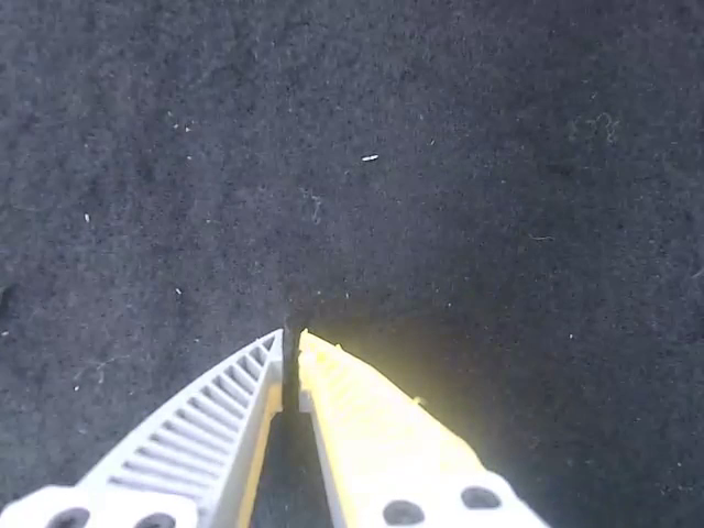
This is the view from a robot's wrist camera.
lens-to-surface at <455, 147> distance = 14.4 cm.
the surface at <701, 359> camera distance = 14.3 cm.
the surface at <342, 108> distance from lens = 14.4 cm.
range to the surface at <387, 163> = 14.3 cm.
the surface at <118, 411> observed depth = 13.4 cm.
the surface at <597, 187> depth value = 14.6 cm.
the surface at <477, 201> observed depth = 14.4 cm.
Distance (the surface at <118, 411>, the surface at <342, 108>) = 10.4 cm.
